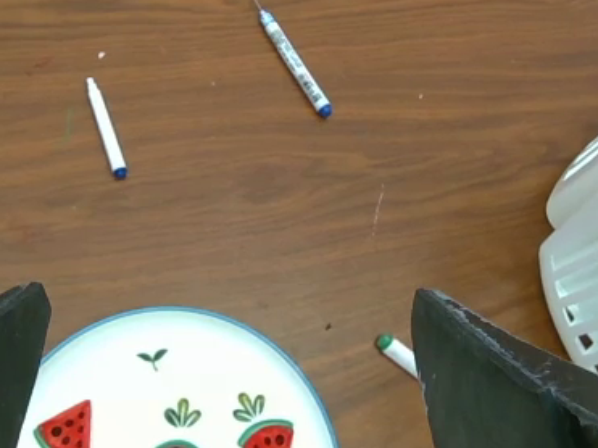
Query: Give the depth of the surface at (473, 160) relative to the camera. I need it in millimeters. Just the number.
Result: 534
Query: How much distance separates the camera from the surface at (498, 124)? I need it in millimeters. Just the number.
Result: 557
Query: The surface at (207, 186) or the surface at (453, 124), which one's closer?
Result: surface at (207, 186)
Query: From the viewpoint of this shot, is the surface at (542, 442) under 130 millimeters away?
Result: yes
